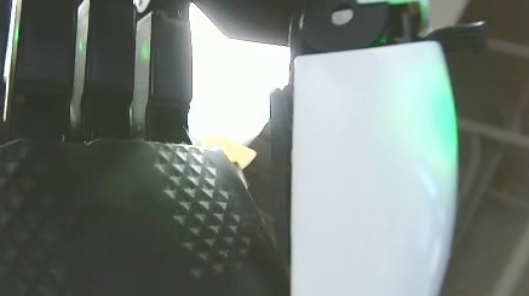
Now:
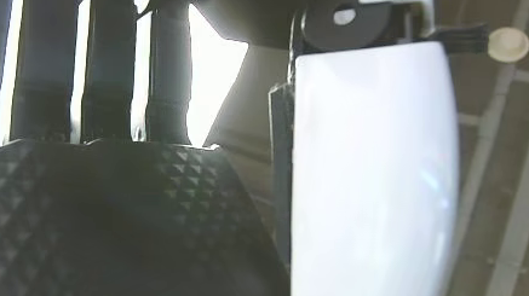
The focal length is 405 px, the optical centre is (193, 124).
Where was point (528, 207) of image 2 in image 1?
out of view
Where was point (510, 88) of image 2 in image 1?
out of view
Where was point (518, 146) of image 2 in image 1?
out of view
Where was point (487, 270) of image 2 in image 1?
out of view
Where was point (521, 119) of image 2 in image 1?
out of view
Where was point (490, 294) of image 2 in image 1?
out of view
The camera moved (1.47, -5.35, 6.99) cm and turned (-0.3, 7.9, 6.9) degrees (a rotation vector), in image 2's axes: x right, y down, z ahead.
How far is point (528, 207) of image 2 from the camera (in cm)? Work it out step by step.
Match in image 1: out of view, so can't triangulate
Depth ~ 178.6 cm
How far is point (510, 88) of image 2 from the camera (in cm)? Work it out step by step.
Match in image 1: out of view, so can't triangulate
Depth ~ 193.5 cm
